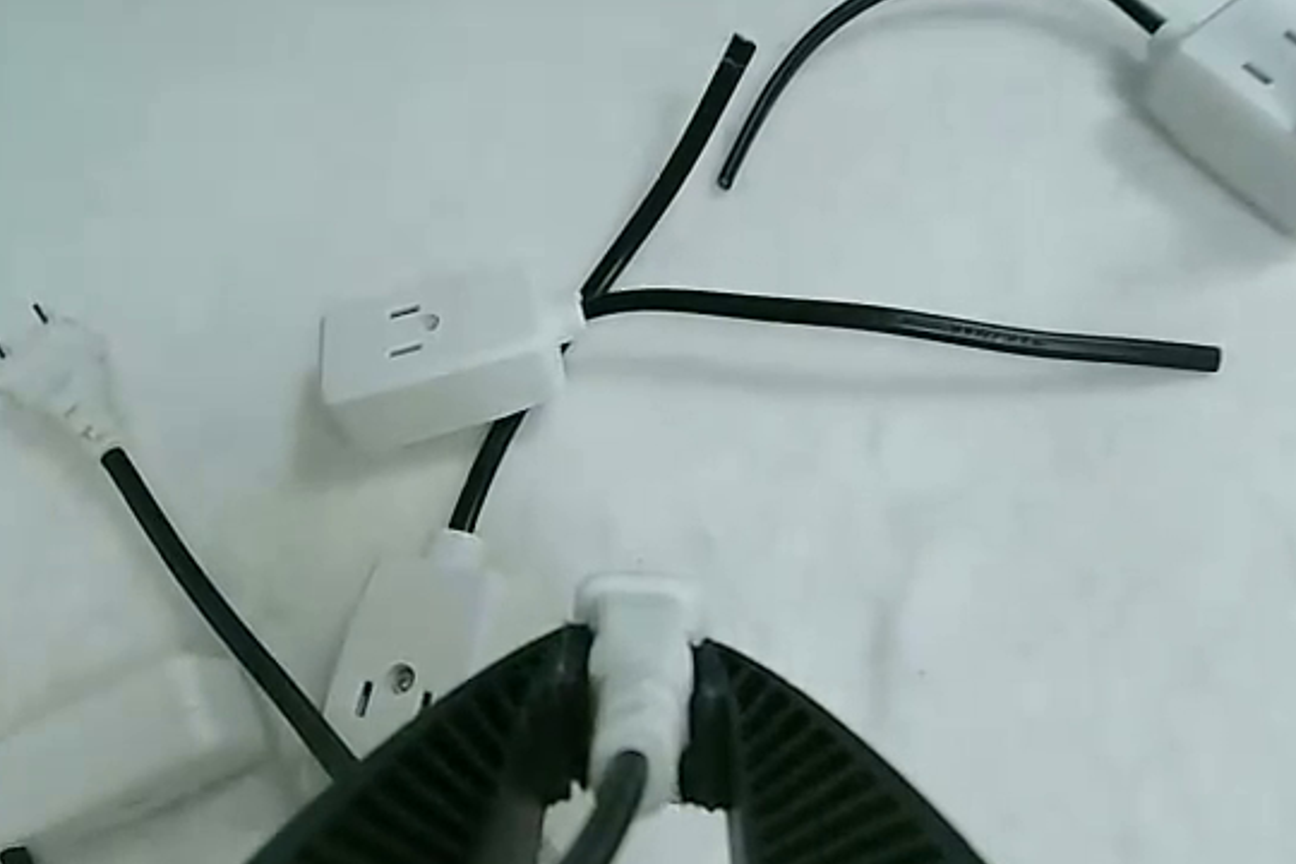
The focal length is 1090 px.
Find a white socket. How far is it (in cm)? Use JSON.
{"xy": [411, 646], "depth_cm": 20.7}
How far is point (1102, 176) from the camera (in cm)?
24.1
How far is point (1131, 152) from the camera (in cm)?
24.2
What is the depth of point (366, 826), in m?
0.097
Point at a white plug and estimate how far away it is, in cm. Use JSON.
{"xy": [639, 697], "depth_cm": 12.2}
